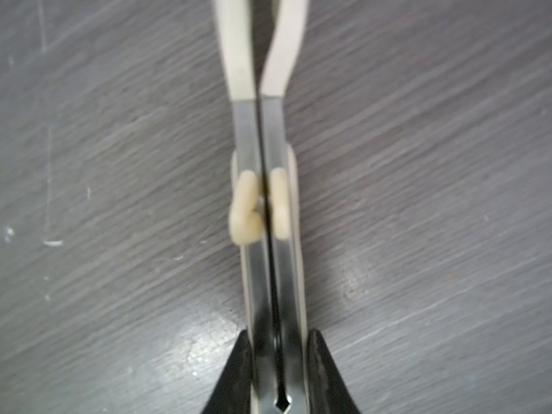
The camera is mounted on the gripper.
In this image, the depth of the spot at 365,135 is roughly 3.5 in.
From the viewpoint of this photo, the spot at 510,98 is 3.4 in away.
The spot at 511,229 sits 3.7 in from the camera.
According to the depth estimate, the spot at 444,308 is 4.0 in from the camera.
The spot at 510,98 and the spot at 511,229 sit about 1.9 in from each other.
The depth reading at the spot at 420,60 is 3.3 in.
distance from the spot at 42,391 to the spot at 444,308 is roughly 7.4 in
